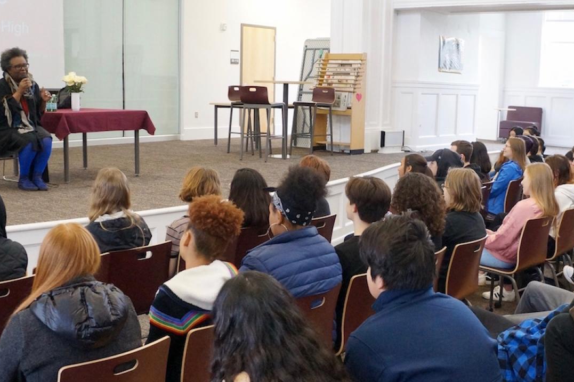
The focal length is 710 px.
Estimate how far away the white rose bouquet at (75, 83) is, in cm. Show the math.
Edge pixels: (62, 80), (87, 80)
Actual size ≈ 27.4 cm
Size in the image = 87 − 62 = 25 px
Depth = focal length × actual size ÷ size in the image = 710 × 27.4 ÷ 25 = 778.2 cm
